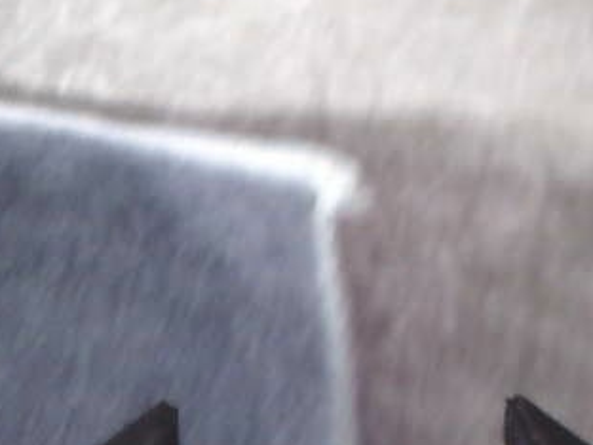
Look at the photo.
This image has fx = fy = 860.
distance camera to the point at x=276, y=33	7.5 inches
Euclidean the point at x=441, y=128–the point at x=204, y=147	2.4 inches
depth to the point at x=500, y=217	5.9 inches
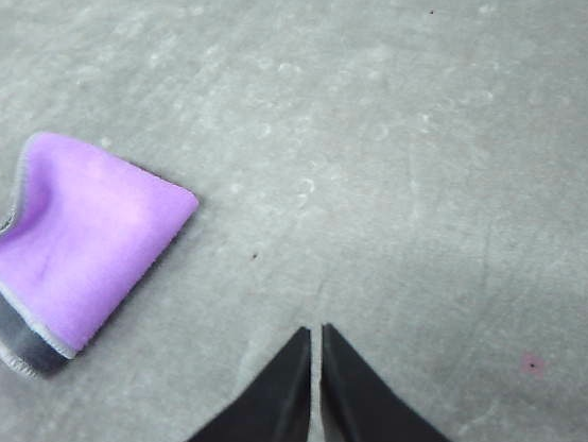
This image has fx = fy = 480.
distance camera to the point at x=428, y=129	12.3 inches
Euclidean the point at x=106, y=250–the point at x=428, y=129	8.4 inches
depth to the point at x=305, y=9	16.3 inches
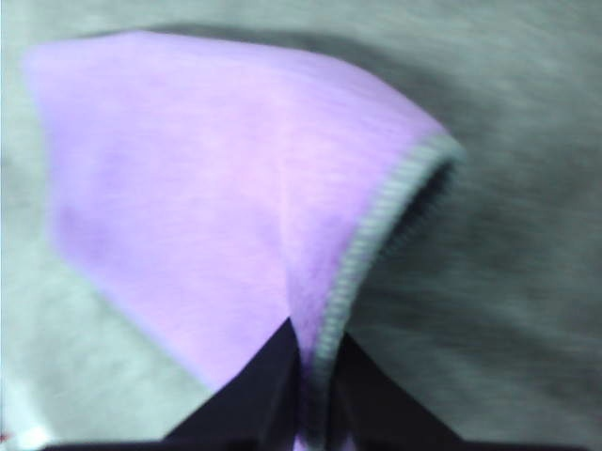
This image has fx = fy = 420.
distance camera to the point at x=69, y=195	8.7 inches
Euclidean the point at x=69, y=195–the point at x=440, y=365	7.9 inches
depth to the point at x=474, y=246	4.0 inches
